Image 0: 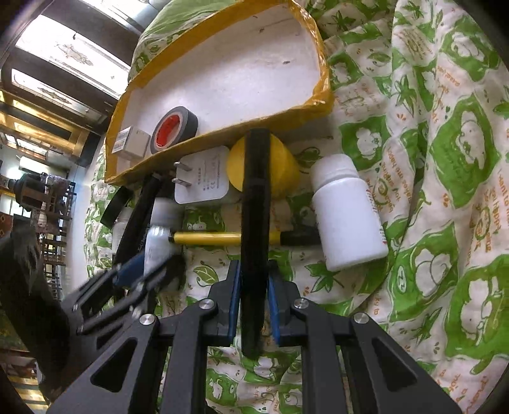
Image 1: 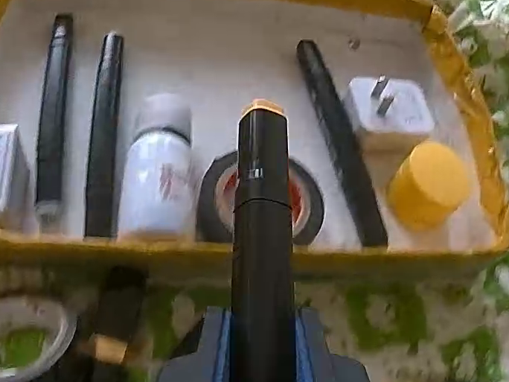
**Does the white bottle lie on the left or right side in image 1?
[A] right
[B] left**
B

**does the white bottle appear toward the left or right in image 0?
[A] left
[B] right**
B

